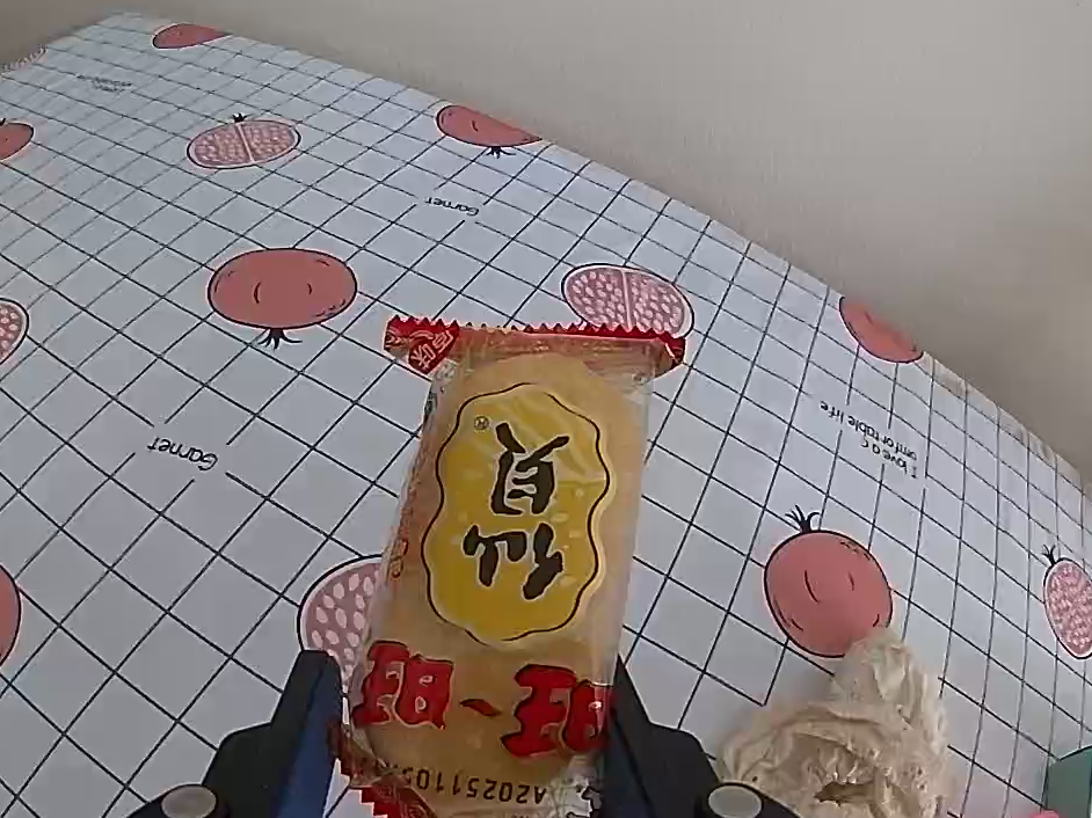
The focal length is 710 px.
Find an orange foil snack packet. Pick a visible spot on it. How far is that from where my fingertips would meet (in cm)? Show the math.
Where the fingertips would meet: pixel (452, 675), depth ≈ 13.1 cm
Orange foil snack packet: pixel (478, 703), depth ≈ 10.3 cm
Forward = object depth − fingertip depth = 10.3 − 13.1 = -2.8 cm
Right of the fingertips ≈ 0.4 cm
Down from the fingertips ≈ -0.3 cm
Straight-line distance = √(forward² + right² + down²) = √((-2.8)² + 0.4² + (-0.3)²) = 2.8 cm
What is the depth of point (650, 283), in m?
0.375
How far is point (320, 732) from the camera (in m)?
0.099
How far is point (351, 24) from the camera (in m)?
0.511
